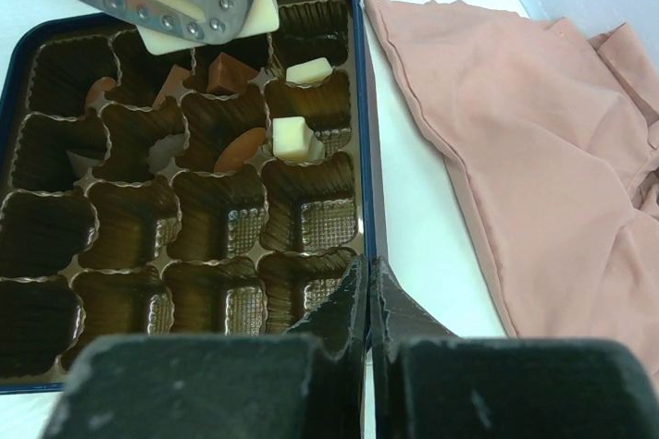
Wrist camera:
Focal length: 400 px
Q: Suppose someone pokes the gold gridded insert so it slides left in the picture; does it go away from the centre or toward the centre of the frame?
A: away from the centre
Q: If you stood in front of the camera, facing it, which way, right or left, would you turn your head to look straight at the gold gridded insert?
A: right
